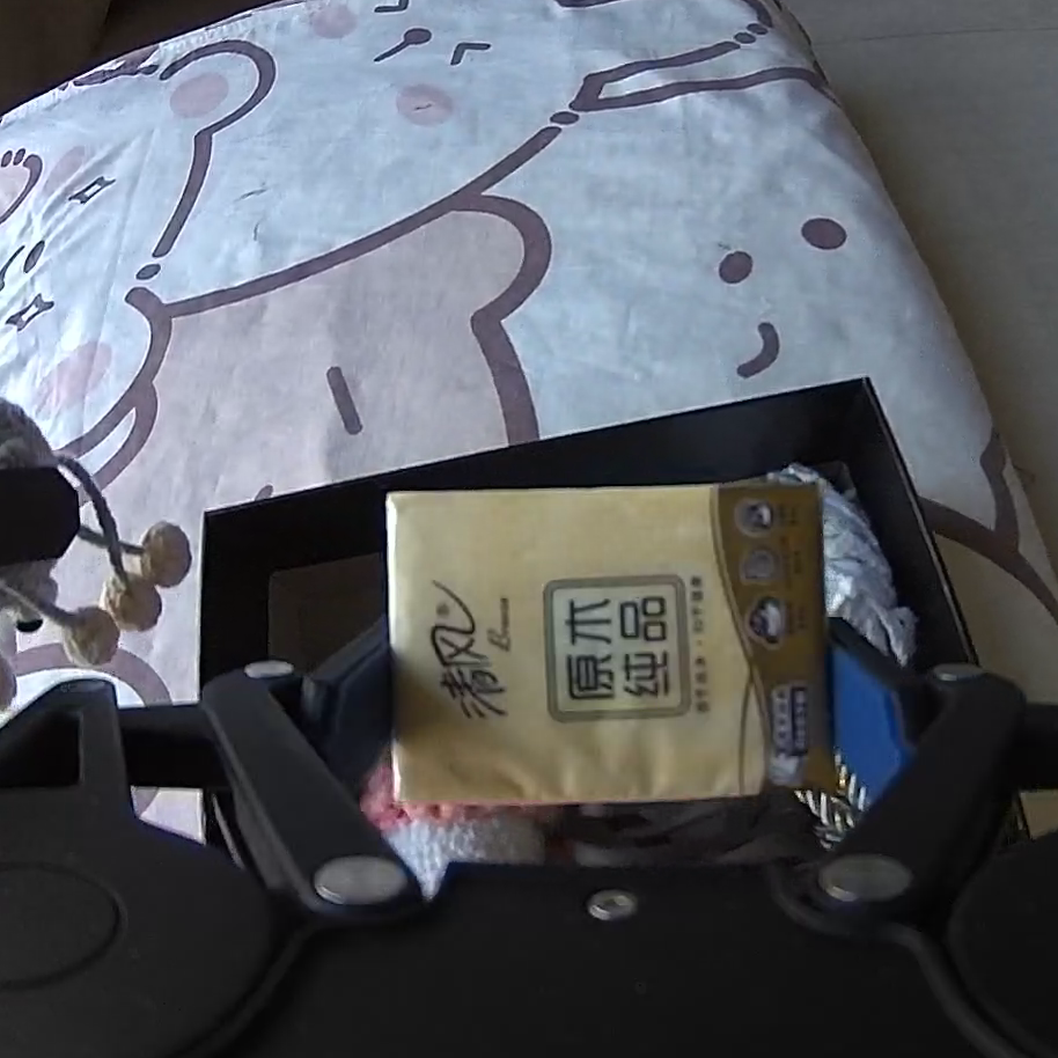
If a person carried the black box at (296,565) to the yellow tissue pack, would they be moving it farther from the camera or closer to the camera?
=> Closer.
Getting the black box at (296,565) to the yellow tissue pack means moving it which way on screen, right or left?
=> Right.
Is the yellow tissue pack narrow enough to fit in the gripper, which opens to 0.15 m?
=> Yep.
